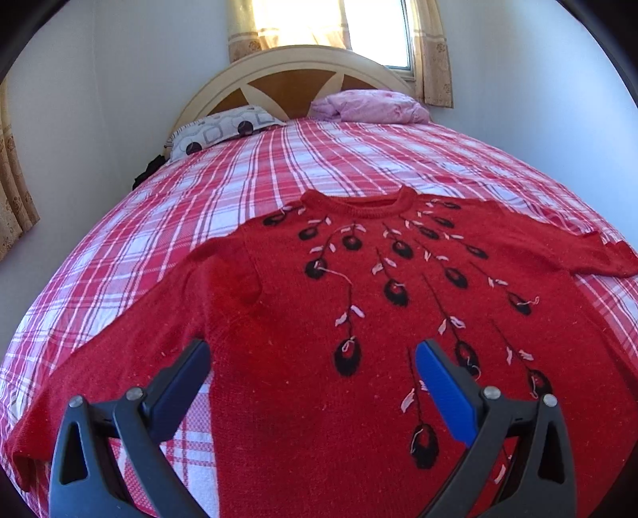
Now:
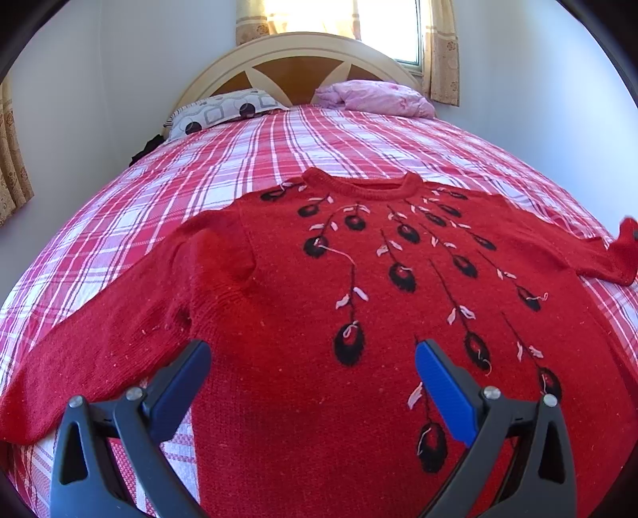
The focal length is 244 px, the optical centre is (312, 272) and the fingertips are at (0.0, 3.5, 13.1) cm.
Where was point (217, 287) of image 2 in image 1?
[228, 311]
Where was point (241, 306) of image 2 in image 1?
[251, 327]
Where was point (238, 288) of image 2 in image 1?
[247, 311]
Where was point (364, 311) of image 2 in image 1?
[360, 327]
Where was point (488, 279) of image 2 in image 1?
[478, 288]
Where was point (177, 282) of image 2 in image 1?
[191, 307]
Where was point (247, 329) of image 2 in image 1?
[257, 348]
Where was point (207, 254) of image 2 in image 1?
[217, 282]
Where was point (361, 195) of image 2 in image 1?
[357, 214]
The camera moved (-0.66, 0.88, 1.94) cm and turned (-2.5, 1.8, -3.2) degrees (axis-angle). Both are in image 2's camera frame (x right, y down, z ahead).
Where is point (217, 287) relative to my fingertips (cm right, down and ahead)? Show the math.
In image 1: (228, 311)
Lens distortion: too large to triangulate
Depth by eye ≈ 15.4 cm
Right of the camera ≈ -6.3 cm
Down from the camera ≈ 1.0 cm
From the fingertips = (right, down, depth) - fingertips = (-6.3, 1.0, 15.4) - (0.0, 3.5, 13.1) = (-6.3, -2.5, 2.3) cm
Would the fingertips close on that exact spot? no
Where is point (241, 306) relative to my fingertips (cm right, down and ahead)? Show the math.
In image 1: (251, 327)
Lens distortion: small
Corrected for the turn = (251, 327) rotated by (2.5, -1.8, 3.2) degrees = (241, 313)
Disparity in y = 313 - 306 = 7 px, too small to triangulate
Depth by eye ≈ 15.6 cm
Right of the camera ≈ -4.7 cm
Down from the camera ≈ 2.3 cm
From the fingertips = (right, down, depth) - fingertips = (-4.7, 2.3, 15.6) - (0.0, 3.5, 13.1) = (-4.7, -1.2, 2.5) cm
Would the fingertips close on that exact spot? no
